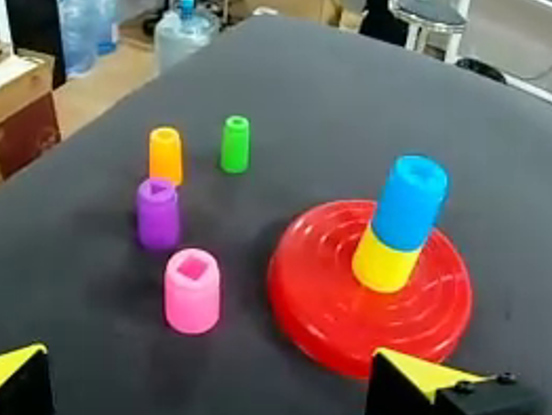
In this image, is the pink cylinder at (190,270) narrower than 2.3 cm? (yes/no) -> no
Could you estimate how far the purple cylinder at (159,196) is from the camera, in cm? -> 35.4 cm
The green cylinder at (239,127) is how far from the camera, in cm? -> 44.0 cm
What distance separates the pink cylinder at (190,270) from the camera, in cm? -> 30.6 cm
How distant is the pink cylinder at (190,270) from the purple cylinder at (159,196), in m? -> 0.076 m
